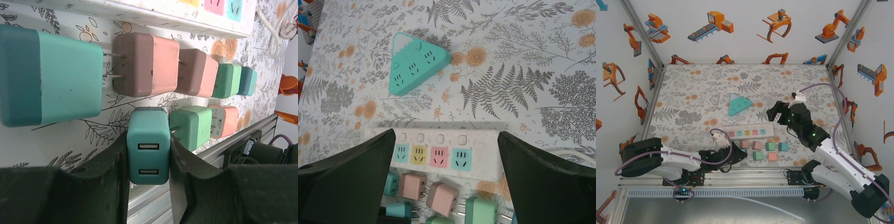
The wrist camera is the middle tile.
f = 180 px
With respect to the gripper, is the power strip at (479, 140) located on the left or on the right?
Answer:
right
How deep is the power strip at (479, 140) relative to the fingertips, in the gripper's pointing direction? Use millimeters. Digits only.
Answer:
71
